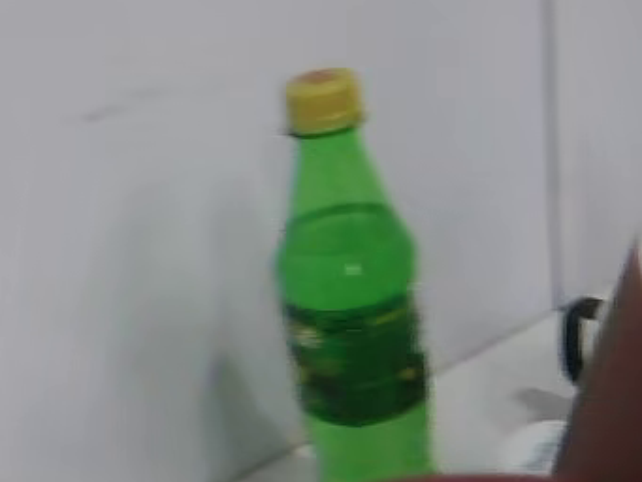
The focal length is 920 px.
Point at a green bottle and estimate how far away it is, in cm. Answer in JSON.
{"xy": [345, 260], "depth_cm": 37.3}
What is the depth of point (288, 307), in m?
0.392
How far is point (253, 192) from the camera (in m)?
0.476
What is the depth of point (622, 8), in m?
0.567
